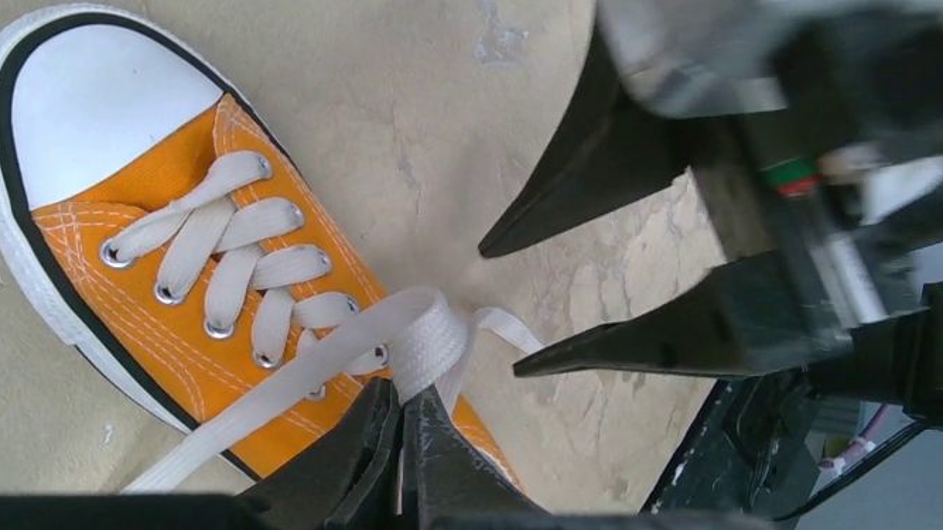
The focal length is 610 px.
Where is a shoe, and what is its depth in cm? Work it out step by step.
Position in the image: (191, 273)
Opposite edges: (80, 349), (283, 148)
Apparent span = sqrt((283 - 80)**2 + (349 - 148)**2) = 286 px
Physical span ~ 8.5 cm
Distance from the camera = focal length * physical span / apparent span = 610 * 8.5 / 286 = 18.1 cm
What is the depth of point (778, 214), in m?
0.121
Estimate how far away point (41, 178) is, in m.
0.158
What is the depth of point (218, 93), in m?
0.181
